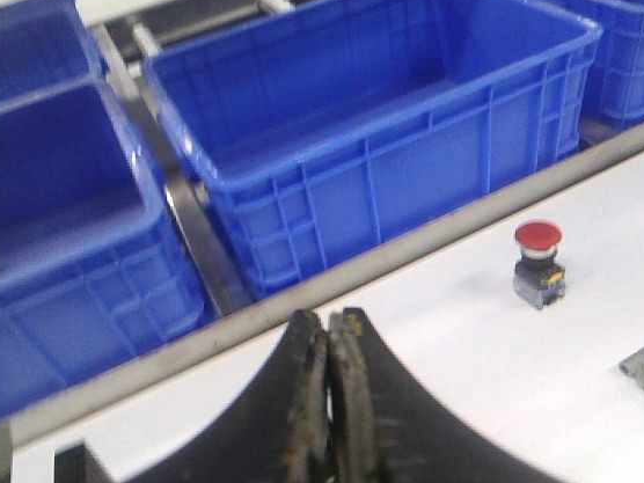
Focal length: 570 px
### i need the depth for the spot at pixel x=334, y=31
~30.4 inches

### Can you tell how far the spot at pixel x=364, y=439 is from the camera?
~3.2 inches

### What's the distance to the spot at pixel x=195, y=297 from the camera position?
~22.2 inches

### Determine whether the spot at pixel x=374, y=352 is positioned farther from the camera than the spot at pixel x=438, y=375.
Nope

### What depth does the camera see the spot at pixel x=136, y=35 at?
~49.5 inches

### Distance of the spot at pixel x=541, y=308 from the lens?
~20.7 inches

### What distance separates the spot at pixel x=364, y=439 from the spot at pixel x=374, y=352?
~0.9 inches

